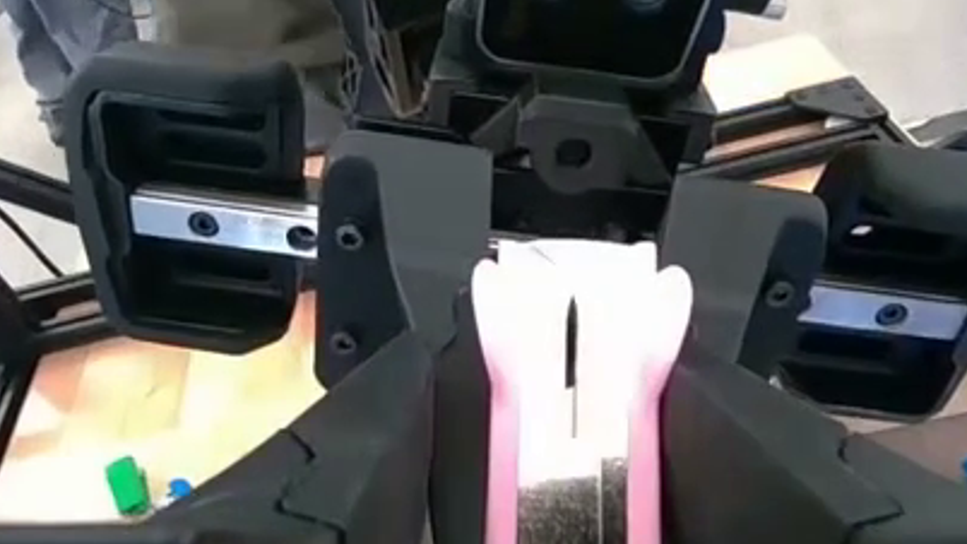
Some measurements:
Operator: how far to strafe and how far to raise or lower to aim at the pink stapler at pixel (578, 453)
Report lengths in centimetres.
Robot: 0.2 cm to the right, 0.3 cm down
